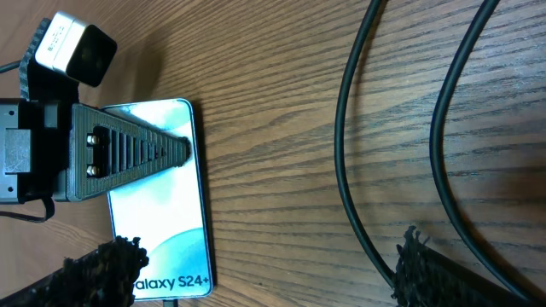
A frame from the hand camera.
Compared with the jaws, the phone at pixel (158, 211) is off to the left.
The gripper's remaining advance to be level with the phone at pixel (158, 211) is 10 centimeters.
